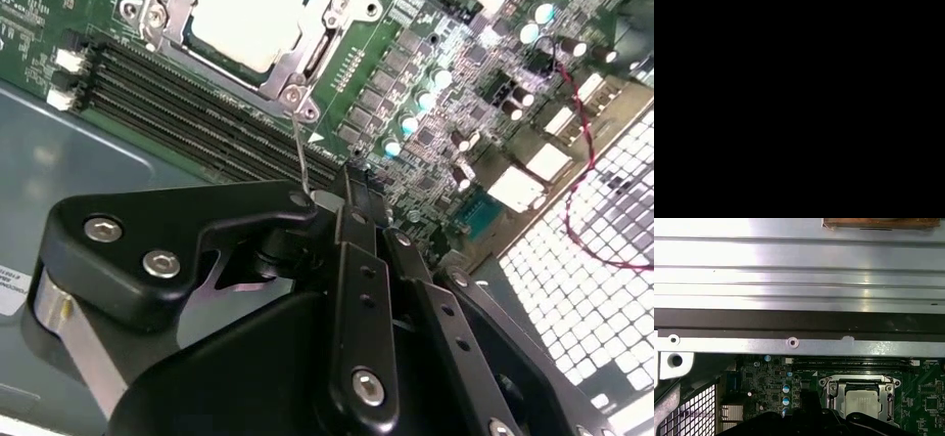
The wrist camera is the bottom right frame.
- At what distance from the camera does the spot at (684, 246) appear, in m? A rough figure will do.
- 0.25 metres
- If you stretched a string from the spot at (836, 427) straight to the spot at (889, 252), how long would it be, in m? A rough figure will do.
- 0.25 metres
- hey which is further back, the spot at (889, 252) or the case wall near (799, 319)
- the spot at (889, 252)
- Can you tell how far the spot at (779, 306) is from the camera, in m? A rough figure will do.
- 0.25 metres
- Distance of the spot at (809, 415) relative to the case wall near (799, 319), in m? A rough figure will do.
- 0.06 metres
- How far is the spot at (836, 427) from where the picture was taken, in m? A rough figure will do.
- 0.09 metres
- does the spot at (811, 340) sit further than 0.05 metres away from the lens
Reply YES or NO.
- YES
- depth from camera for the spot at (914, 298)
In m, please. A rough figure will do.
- 0.25 metres
